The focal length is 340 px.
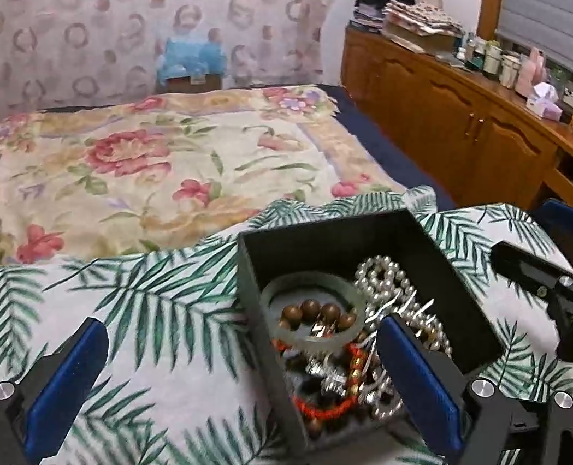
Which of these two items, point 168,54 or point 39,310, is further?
point 168,54

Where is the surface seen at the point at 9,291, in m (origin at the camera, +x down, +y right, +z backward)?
(0.049, -0.217, -0.197)

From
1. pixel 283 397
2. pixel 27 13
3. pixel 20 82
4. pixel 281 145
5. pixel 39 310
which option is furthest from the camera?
pixel 20 82

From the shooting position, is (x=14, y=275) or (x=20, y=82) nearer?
(x=14, y=275)

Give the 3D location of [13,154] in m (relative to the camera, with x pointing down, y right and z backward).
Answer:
(-0.248, -0.859, -0.786)

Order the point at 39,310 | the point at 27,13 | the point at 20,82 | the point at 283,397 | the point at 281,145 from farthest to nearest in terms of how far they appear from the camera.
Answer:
the point at 20,82 → the point at 27,13 → the point at 281,145 → the point at 39,310 → the point at 283,397

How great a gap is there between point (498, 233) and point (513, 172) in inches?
40.23

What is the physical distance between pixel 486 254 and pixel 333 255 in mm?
181

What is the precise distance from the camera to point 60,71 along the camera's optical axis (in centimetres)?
141.2

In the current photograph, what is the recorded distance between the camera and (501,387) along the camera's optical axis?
195 mm

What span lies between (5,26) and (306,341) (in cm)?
211.7

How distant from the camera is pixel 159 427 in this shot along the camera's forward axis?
6.22 inches

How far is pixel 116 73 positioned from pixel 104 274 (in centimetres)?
183.1

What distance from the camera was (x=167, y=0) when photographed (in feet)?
4.693

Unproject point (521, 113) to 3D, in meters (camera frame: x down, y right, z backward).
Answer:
(-0.432, 0.904, -0.982)

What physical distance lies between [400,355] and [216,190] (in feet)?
2.392

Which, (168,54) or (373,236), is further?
(168,54)

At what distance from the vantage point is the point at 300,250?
0.223 meters

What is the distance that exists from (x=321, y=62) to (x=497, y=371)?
6.963 ft

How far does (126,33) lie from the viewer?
145.1 centimetres

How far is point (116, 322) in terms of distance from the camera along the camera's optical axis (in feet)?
0.662

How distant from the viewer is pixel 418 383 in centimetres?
8.4

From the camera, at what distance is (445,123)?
1.367 m
